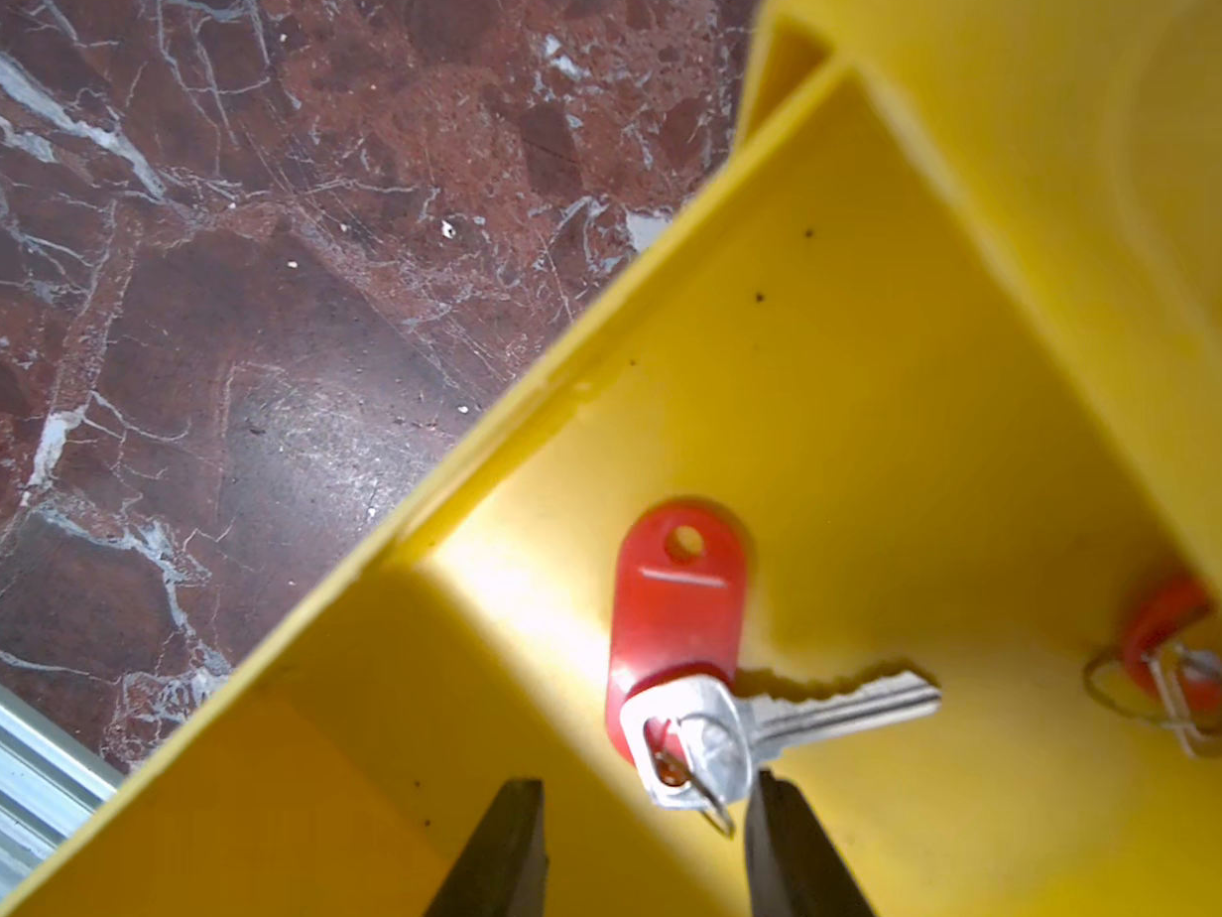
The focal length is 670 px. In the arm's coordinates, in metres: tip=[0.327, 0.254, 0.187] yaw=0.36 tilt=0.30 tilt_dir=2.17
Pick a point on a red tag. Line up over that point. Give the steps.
Red tag: pixel (680, 556)
Spot straight below the gripper: (656, 716)
Error right in the image ~ 0.004 m
Error up in the image ~ 0.026 m
Image right, in the arm's axes = (cos(yaw), sin(yaw)) = (cos(0.36), sin(0.36)) = (0.936, 0.352)
Image up, in the arm's axes = (-sin(yaw), cos(yaw)) = (-0.352, 0.936)
Move = error right * image right + error up * image up = 0.004 * (0.936, 0.352) + 0.026 * (-0.352, 0.936) = (-0.005, 0.026) m
New position = tip + move = (0.327, 0.254) + (-0.005, 0.026) = (0.322, 0.280) m
Length of the move = sqrt((-0.005)**2 + 0.026**2) = 0.026 m
Lined up already (within 0.02 m)? 0.026 >= 0.02, so no
